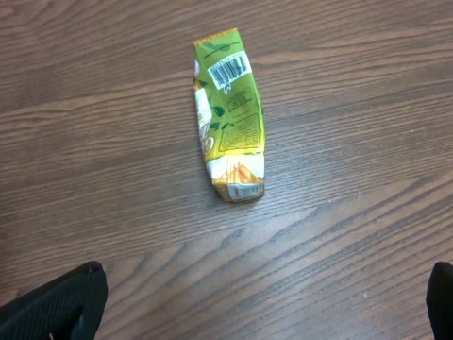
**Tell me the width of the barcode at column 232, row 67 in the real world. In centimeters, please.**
It measures about 2 centimeters.

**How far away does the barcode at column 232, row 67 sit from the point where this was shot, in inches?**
About 9 inches.

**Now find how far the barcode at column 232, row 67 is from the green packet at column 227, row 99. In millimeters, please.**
It comes to 25 millimeters.

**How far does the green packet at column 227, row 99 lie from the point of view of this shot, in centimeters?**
Estimated at 24 centimeters.

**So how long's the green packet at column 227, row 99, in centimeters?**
13 centimeters or so.

